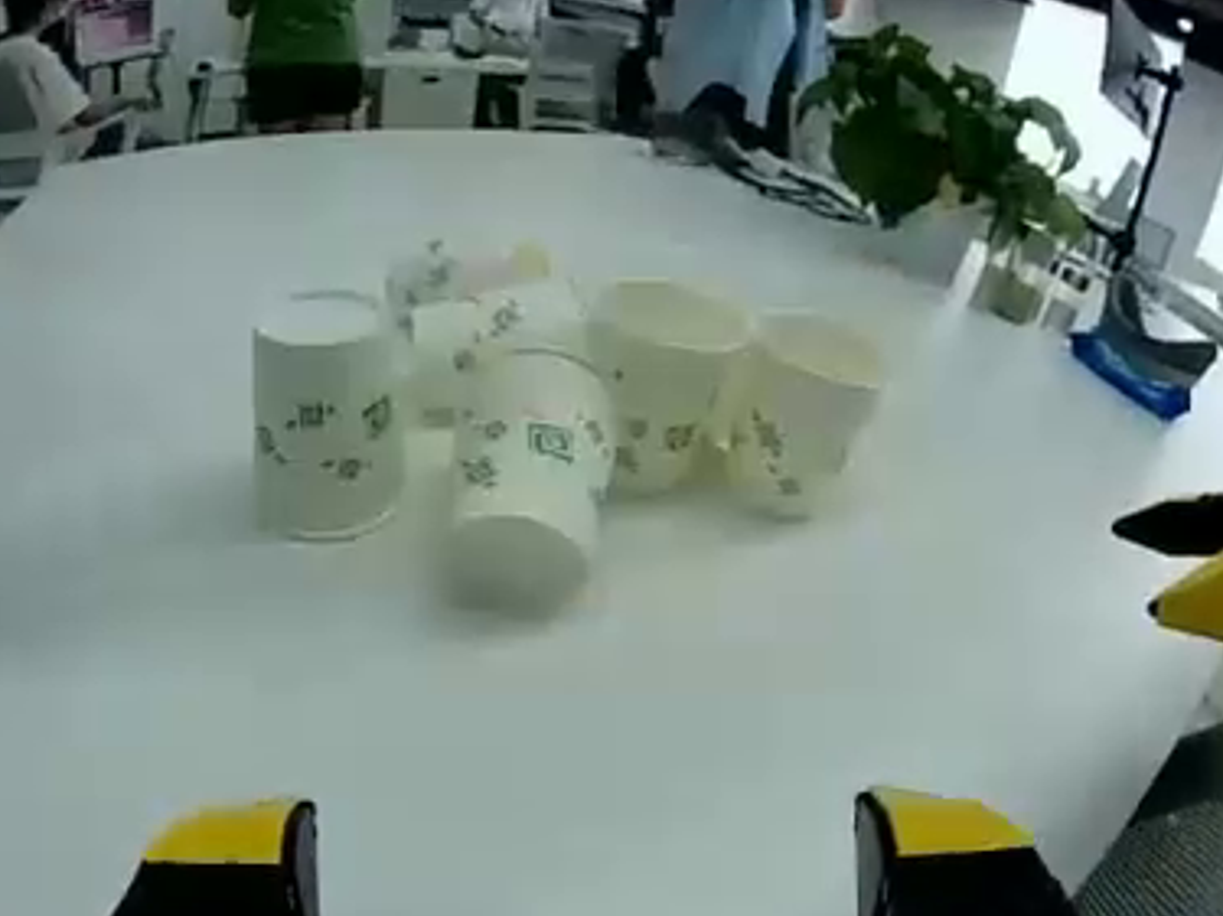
(1) How long is the white paper cup seen at (533, 444), as best you can tell?
A. 6.0 cm
B. 3.5 cm
C. 10.4 cm
D. 17.8 cm
Solution: C.
(2) Measure how far the white paper cup seen at (533, 444) and the potted plant seen at (924, 135) are from each other.
A. 40.3 cm
B. 69.5 cm
C. 206.8 cm
D. 119.9 cm
Solution: B.
(3) For my depth test, please say which of the white paper cup seen at (533, 444) and the potted plant seen at (924, 135) is the farther object.
A. the white paper cup
B. the potted plant
Solution: B.
(4) What does the white paper cup seen at (533, 444) measure across?
A. 5.4 cm
B. 21.8 cm
C. 10.8 cm
D. 44.0 cm
Solution: A.
